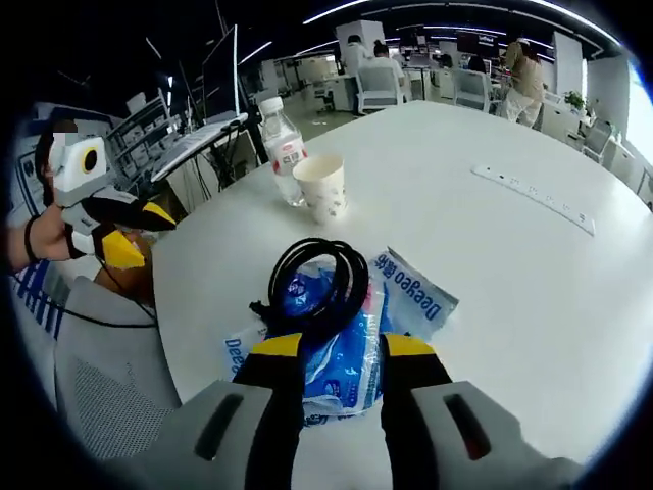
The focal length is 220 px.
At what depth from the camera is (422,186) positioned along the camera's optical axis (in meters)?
0.327

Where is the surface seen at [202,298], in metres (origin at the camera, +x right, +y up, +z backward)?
(-0.185, -0.084, -0.248)

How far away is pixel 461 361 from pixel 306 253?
0.185 metres

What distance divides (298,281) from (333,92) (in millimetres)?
4434

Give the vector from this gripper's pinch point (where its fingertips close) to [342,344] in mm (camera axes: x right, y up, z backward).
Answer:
(-6, -33, -36)

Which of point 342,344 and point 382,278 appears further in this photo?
point 382,278

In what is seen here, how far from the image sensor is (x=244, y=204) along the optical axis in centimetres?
39.8

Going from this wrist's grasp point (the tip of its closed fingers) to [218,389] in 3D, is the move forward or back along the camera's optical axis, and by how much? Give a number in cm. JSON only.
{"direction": "back", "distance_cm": 7.6}

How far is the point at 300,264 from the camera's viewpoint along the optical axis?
0.225m

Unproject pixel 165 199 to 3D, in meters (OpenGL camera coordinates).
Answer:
(-2.812, 0.631, -2.690)

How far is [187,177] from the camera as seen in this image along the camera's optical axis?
4.542 ft

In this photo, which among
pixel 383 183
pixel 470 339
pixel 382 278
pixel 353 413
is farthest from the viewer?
pixel 383 183

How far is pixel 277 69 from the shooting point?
12.177 ft

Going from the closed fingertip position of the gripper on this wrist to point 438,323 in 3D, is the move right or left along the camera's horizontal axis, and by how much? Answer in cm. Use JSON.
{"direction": "right", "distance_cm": 7.6}

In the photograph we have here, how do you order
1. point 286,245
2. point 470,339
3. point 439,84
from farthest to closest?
point 439,84, point 286,245, point 470,339

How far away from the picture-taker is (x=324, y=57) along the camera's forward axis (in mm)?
3524

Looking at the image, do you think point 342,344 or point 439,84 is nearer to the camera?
point 342,344

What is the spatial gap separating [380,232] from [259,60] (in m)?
5.559

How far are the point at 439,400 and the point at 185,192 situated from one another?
1950 millimetres

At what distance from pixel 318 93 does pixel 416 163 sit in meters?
4.573

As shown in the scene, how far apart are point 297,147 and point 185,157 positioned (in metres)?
0.273

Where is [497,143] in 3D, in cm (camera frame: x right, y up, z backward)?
(43.1, 25.3, -41.6)

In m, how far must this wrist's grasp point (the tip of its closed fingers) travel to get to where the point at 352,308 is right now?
0.042

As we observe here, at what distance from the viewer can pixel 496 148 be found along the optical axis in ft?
1.303

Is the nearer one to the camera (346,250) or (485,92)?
(346,250)

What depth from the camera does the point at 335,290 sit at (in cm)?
17.8

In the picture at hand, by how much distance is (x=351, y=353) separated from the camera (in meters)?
0.157
